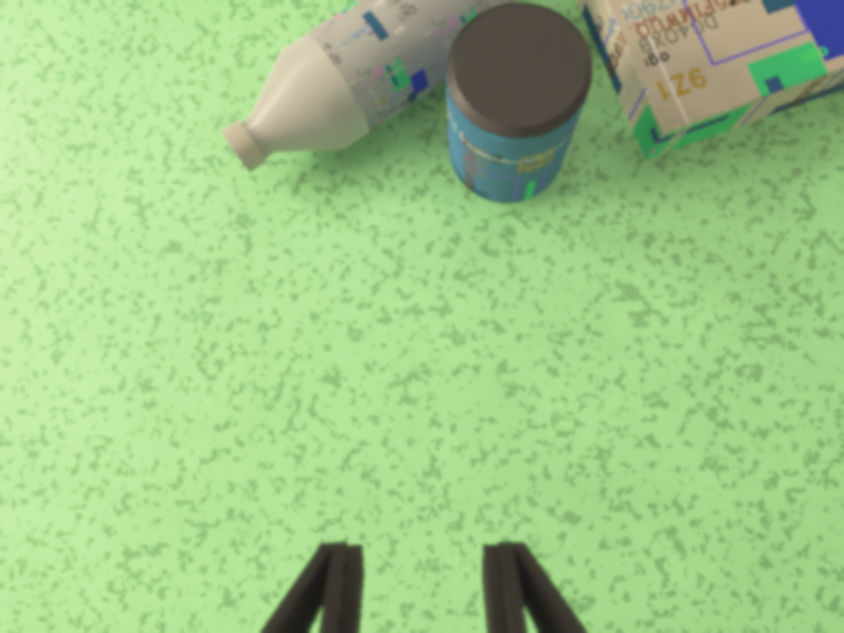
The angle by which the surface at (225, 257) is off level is 0°.
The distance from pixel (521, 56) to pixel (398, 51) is 88 millimeters.
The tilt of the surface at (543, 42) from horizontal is 0°.
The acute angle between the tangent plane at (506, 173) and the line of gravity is 0°.
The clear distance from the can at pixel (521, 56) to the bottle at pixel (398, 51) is 15 millimeters.
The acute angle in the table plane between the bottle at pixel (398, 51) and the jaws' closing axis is 34°.
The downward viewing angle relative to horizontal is 80°.
